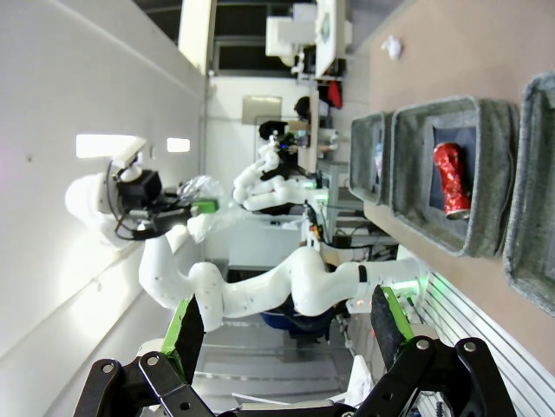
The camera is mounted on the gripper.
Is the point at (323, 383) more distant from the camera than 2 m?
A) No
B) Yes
B
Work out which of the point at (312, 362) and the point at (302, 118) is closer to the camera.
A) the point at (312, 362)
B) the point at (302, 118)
B
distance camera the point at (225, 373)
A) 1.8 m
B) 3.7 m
B
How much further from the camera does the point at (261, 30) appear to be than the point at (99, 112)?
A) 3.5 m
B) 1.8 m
A
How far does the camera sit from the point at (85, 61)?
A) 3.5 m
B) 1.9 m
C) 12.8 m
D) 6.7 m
B
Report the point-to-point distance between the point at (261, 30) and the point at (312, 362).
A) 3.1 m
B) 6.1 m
B
